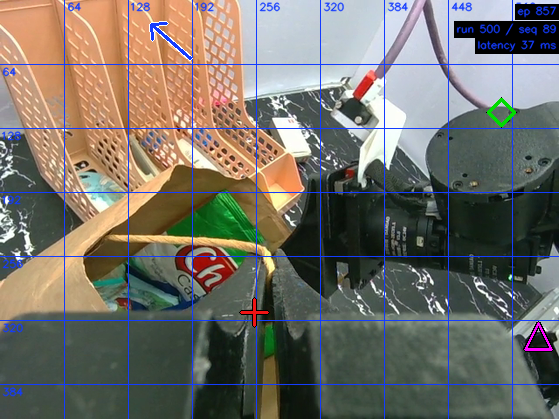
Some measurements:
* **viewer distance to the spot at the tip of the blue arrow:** 44.0 cm
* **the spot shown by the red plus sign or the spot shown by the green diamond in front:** The spot shown by the red plus sign
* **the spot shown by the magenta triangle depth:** 49.4 cm
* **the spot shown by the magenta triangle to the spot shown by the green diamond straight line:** 48.1 cm
